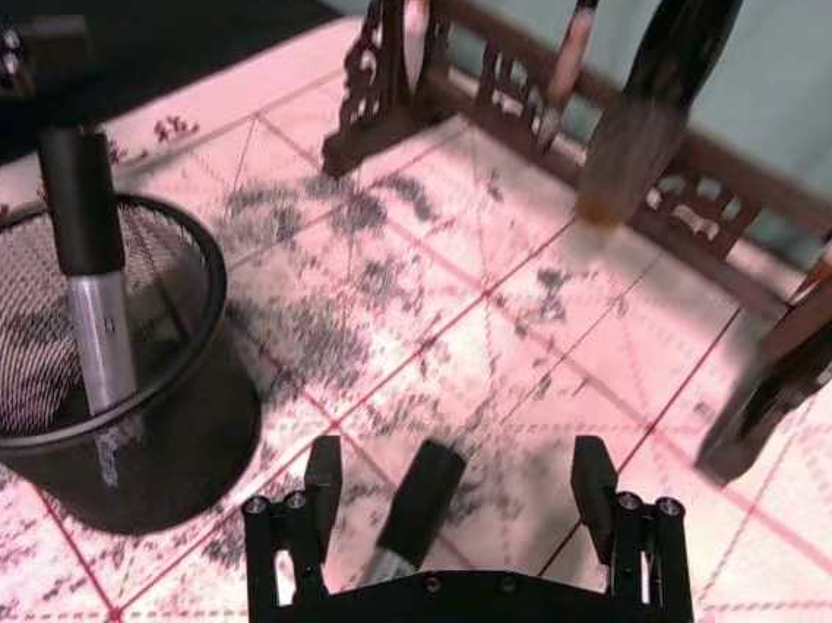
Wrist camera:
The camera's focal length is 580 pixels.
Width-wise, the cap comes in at 2.0cm.
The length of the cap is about 4.5cm.
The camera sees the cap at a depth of 21.2cm.
